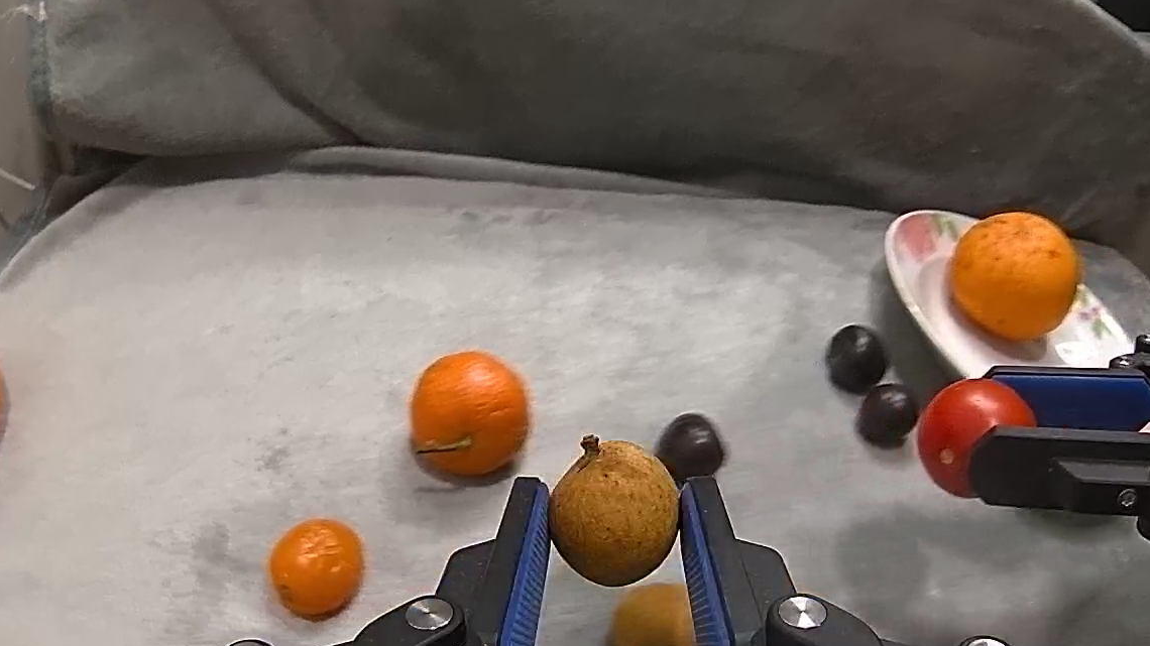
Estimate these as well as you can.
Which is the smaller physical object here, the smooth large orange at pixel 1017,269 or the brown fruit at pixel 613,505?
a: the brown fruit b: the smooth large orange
a: the brown fruit
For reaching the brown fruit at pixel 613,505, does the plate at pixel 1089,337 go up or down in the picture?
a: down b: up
a: down
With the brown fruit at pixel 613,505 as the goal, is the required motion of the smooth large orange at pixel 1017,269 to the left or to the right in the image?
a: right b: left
b: left
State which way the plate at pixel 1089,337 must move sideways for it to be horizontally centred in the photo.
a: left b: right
a: left
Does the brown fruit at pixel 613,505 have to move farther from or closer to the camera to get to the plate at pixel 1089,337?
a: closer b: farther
b: farther
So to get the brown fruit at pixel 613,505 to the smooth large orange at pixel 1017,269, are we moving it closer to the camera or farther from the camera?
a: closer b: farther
b: farther
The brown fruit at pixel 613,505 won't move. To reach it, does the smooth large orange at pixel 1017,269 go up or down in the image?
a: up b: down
b: down
